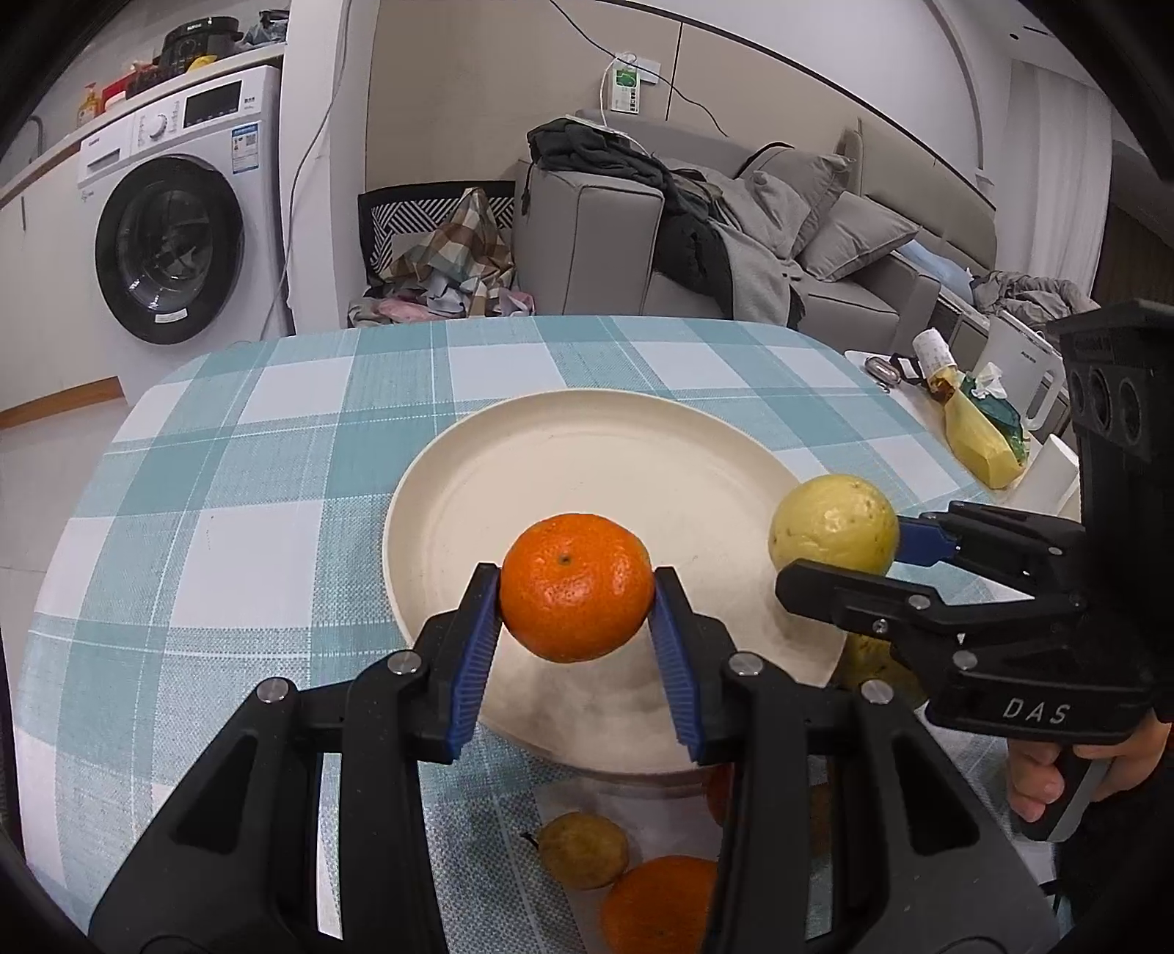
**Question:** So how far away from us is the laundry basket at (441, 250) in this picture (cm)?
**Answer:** 124.6cm

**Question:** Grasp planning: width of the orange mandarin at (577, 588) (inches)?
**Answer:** 1.6in

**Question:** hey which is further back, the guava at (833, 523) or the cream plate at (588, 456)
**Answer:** the cream plate

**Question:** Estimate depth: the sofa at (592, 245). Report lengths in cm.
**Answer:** 81.5cm

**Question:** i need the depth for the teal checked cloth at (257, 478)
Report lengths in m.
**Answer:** 0.202m

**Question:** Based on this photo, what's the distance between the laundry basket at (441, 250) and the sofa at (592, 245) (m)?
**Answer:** 0.660m

